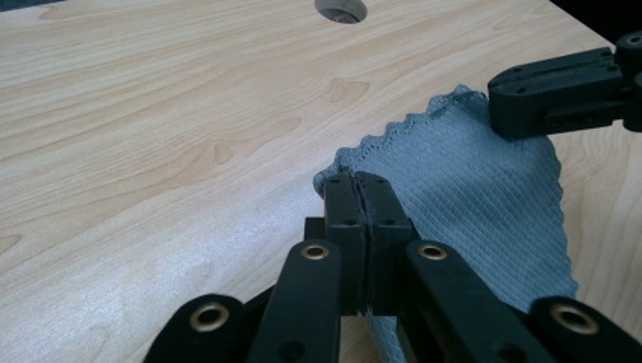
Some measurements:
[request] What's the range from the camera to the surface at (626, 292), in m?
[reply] The depth is 0.200 metres.
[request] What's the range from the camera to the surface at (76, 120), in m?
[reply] The depth is 0.195 metres.
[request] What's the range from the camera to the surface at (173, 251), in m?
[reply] The depth is 0.167 metres.
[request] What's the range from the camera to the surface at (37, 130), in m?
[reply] The depth is 0.187 metres.
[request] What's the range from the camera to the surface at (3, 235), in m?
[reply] The depth is 0.157 metres.
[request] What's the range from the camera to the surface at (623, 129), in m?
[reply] The depth is 0.282 metres.
